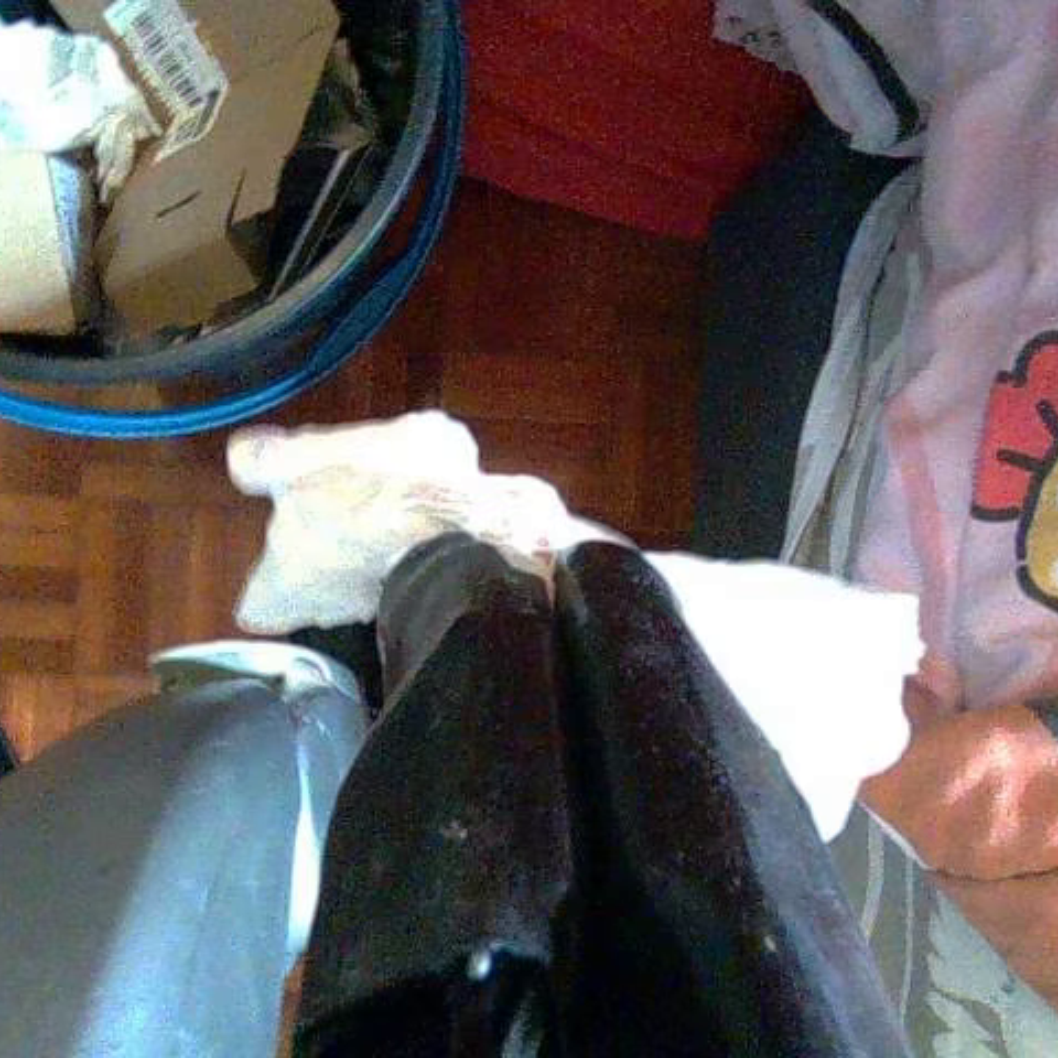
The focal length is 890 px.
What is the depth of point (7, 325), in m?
0.450
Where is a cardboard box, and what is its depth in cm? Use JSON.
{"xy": [25, 199], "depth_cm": 44.8}
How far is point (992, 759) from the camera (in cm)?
25.6
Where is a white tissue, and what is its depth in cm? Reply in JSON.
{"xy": [56, 89], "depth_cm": 47.8}
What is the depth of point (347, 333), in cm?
47.4
